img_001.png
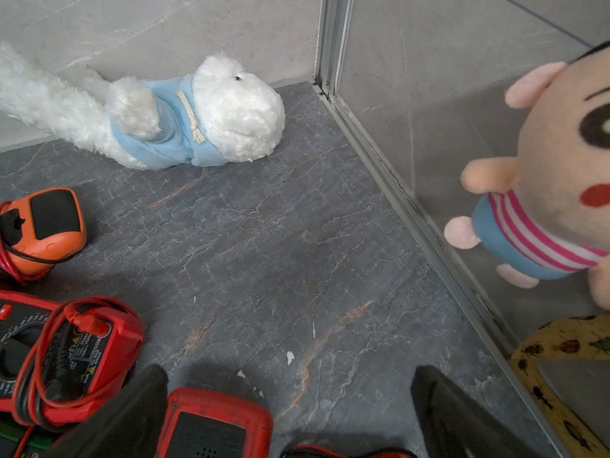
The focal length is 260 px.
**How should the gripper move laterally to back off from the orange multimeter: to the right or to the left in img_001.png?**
right

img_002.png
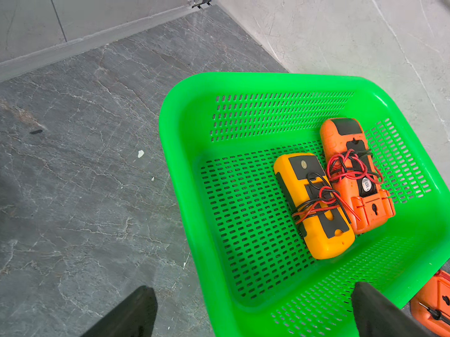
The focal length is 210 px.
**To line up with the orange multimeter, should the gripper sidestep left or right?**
right

